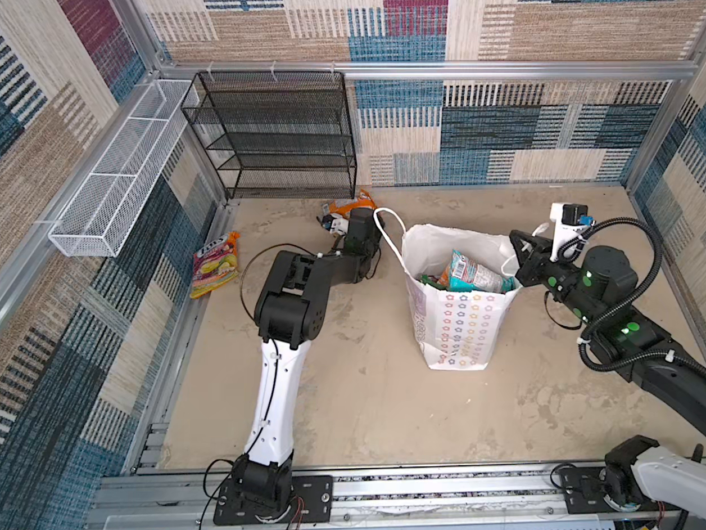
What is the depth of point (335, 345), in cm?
93.2
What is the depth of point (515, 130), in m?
1.151
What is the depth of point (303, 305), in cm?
63.7
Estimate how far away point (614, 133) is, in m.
1.167
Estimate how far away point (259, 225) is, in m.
1.157
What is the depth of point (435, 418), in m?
0.841
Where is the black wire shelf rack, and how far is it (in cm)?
(267, 134), 113.2 cm
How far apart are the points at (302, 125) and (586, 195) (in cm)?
82.8
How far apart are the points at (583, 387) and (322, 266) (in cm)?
60.0
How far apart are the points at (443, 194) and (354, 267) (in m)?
0.474
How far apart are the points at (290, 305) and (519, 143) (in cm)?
80.9
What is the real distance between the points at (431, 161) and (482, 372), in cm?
60.3
